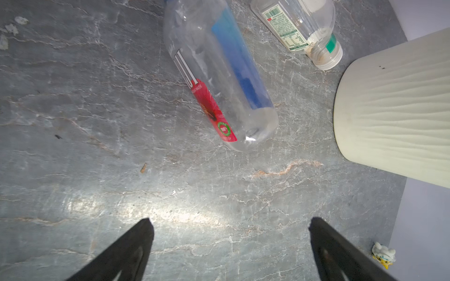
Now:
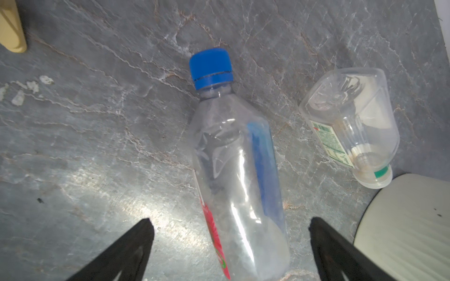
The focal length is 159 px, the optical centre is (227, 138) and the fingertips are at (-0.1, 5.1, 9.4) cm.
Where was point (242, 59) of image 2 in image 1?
out of view
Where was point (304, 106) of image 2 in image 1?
[254, 7]
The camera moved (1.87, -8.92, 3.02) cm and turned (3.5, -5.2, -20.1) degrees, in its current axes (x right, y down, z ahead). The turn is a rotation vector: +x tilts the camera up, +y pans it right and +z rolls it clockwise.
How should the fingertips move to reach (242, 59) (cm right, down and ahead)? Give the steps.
Match in image 1: out of view, so can't triangulate
Depth ≈ 15.9 cm
Right of the camera ≈ 1.5 cm
Down from the camera ≈ -7.4 cm
From the fingertips = (right, down, depth) − fingertips = (1.5, -7.4, 15.9) − (-0.1, 5.1, 9.4) = (1.6, -12.5, 6.5) cm
Would the fingertips close on that exact spot? no
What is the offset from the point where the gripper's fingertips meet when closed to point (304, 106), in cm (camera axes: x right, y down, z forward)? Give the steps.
Match in image 1: (254, 7)
Lens distortion: small, but non-square pixels can throw off triangulation
Depth ≈ 17.4 cm
Right of the camera ≈ 8.4 cm
Down from the camera ≈ -3.3 cm
From the fingertips = (right, down, depth) − fingertips = (8.4, -3.3, 17.4) − (-0.1, 5.1, 9.4) = (8.5, -8.4, 8.0) cm
Would the fingertips close on that exact spot? no
